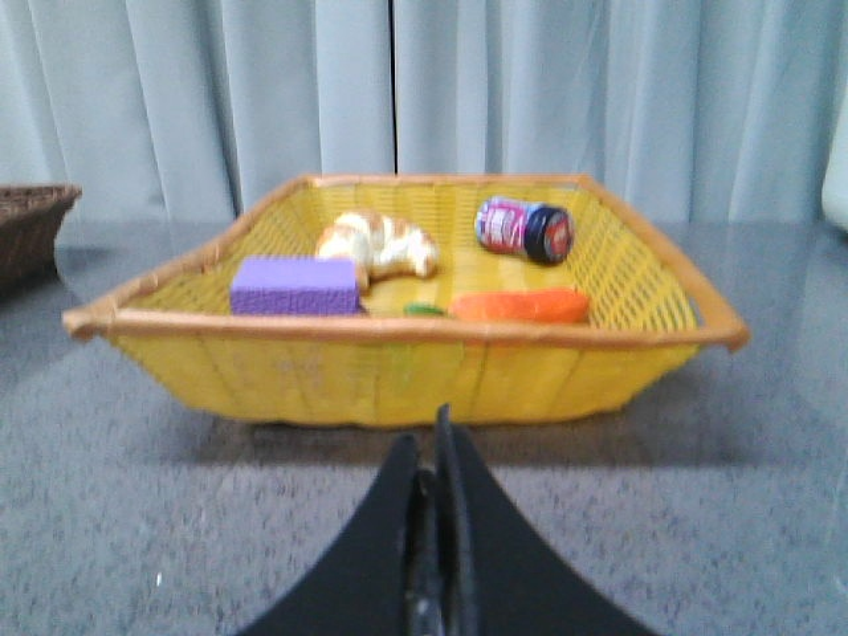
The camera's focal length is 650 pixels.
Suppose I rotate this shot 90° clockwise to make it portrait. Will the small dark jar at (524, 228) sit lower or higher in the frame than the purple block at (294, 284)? lower
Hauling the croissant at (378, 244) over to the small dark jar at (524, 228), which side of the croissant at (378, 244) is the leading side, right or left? right
